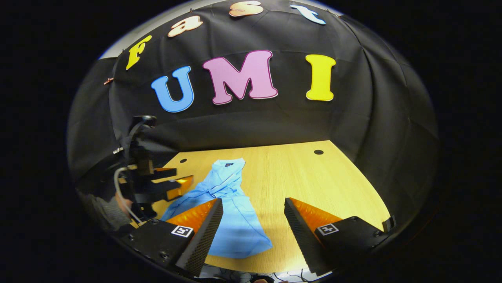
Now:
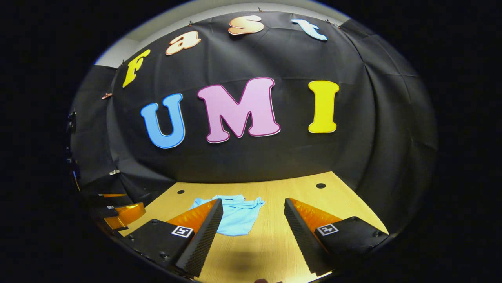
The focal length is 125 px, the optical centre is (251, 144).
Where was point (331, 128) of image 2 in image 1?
[328, 97]
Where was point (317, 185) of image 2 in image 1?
[314, 151]
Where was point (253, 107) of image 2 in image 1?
[252, 74]
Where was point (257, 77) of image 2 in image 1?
[256, 50]
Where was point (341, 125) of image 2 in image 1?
[338, 95]
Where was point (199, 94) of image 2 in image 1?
[204, 66]
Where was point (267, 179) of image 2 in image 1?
[267, 144]
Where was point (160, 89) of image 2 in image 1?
[168, 65]
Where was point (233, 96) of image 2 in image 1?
[234, 66]
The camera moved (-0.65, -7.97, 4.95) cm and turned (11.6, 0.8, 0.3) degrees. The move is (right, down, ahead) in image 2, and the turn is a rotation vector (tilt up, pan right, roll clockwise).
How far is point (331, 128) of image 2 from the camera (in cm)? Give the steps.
In image 1: (328, 97)
Lens distortion: too large to triangulate
Depth by eye ≈ 55.8 cm
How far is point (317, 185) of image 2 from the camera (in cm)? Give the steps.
In image 1: (314, 151)
Lens distortion: too large to triangulate
Depth by eye ≈ 55.2 cm
